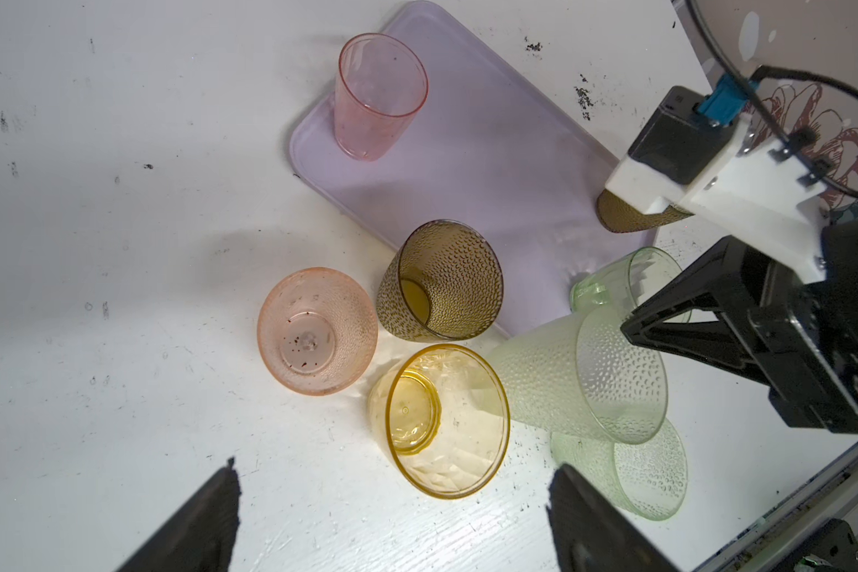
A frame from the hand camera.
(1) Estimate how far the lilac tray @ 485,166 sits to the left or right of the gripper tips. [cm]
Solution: Right by 10.5 centimetres.
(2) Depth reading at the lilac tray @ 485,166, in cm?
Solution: 40.4 centimetres.
